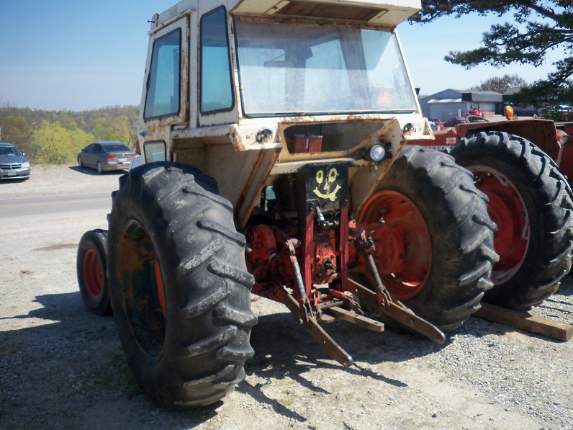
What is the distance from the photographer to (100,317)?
5262 mm

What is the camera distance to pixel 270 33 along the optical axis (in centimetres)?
366

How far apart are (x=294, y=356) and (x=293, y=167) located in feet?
4.94

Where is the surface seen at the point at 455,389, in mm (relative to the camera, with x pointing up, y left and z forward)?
(-1169, -1132, 3680)

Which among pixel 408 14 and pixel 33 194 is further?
pixel 33 194

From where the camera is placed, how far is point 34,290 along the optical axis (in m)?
6.35

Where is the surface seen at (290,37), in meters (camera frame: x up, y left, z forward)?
(1.21, -0.03, 3.76)

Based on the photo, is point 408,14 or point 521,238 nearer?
point 408,14

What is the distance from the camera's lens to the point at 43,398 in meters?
3.62

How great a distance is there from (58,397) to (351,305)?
2098mm

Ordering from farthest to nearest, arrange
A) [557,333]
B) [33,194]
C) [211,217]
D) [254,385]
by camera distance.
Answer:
1. [33,194]
2. [557,333]
3. [254,385]
4. [211,217]

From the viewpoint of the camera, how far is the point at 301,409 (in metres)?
3.43

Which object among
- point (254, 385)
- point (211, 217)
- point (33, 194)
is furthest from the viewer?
point (33, 194)

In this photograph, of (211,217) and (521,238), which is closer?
(211,217)

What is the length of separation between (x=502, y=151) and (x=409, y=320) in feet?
6.74

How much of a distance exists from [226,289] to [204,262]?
189mm

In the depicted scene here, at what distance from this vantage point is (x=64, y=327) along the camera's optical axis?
500cm

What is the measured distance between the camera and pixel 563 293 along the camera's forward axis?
5820 millimetres

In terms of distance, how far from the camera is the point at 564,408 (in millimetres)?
3402

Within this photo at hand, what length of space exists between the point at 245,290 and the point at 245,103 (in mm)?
1178

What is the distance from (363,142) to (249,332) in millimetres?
1665

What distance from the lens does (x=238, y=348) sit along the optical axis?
10.2 ft

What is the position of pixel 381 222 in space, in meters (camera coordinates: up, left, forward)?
(-0.06, -0.76, 4.42)
